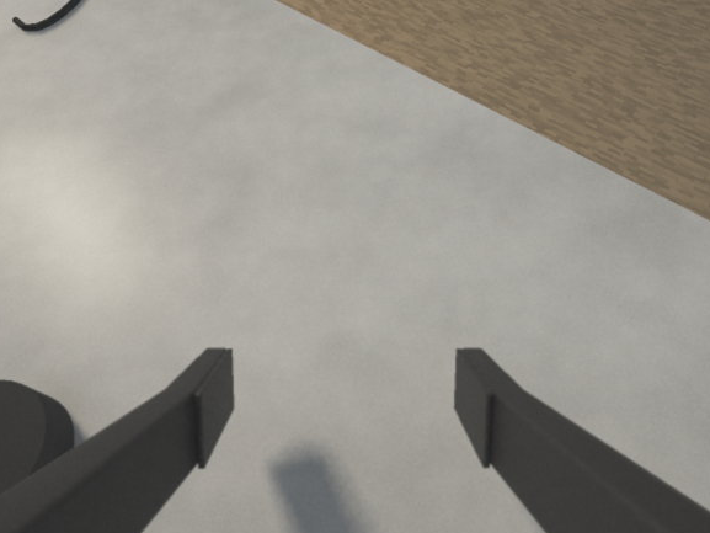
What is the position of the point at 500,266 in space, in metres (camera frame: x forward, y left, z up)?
(0.189, -0.057, 0.000)

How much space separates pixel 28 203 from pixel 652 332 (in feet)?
0.861

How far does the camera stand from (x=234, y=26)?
0.274 m

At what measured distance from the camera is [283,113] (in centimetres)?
23.6

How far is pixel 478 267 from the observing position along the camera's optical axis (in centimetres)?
18.9

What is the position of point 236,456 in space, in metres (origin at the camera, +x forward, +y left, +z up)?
(0.157, 0.039, -0.062)

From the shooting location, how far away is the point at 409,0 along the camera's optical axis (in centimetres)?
140.7

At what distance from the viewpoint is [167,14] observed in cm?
28.3

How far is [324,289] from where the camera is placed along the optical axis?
0.611 feet

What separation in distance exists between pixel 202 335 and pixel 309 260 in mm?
50

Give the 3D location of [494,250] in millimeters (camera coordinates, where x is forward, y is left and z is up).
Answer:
(192, -56, 6)

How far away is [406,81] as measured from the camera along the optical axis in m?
0.244

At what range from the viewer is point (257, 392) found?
0.549 ft

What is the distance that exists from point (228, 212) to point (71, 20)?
7.39 inches

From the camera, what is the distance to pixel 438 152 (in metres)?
0.220
